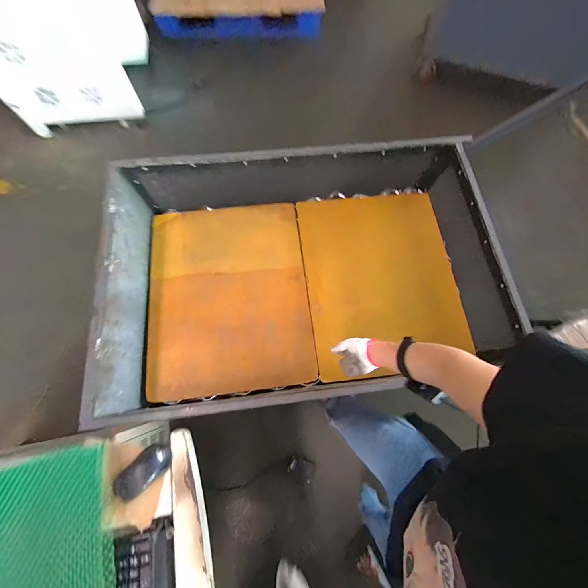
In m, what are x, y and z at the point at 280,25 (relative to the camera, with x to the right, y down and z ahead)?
(-0.096, -1.863, 1.880)

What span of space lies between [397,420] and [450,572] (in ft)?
1.40

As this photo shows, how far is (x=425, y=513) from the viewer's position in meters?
0.27

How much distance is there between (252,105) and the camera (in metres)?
2.21

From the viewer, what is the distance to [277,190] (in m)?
0.96

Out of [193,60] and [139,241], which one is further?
[193,60]

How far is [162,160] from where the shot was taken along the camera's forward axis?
814mm

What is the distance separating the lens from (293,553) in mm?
1029

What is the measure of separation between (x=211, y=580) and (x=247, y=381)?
423 mm

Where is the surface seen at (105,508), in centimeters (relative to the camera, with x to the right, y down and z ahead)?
(-34.6, 39.3, 49.6)

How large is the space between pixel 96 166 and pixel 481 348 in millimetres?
2091

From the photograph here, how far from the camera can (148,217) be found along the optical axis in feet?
3.16

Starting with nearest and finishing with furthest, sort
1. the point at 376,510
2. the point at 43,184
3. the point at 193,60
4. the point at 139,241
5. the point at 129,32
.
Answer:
1. the point at 376,510
2. the point at 139,241
3. the point at 43,184
4. the point at 129,32
5. the point at 193,60

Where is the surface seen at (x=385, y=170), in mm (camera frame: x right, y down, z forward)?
(378, -509, 1112)

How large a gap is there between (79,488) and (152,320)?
0.46 m

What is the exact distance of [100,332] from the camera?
2.208 ft

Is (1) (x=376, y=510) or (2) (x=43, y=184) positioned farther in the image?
(2) (x=43, y=184)

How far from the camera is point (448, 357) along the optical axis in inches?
15.46

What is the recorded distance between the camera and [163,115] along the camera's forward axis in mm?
1914

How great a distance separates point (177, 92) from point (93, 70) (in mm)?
617

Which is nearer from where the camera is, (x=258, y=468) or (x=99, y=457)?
(x=99, y=457)

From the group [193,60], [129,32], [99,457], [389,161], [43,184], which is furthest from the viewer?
[193,60]

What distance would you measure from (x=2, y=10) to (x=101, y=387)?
168.8cm
